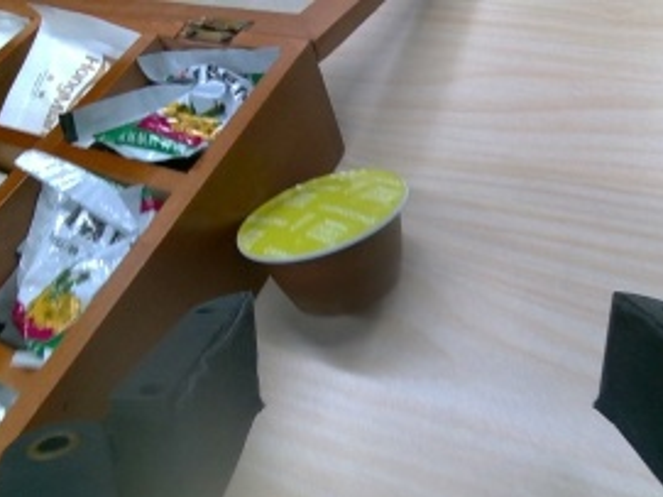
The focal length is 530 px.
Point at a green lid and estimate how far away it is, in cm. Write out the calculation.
Location: (331, 211)
Endpoints: (238, 246), (404, 186)
Span in the image = √((404 - 238)² + (246 - 186)²) = 177 px
True span ≈ 5.4 cm
Depth = focal length × true span / span in the image = 530 × 5.4 / 177 = 16.2 cm
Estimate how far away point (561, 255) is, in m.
0.177
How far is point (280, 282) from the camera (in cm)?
16.3
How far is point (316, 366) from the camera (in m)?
0.173
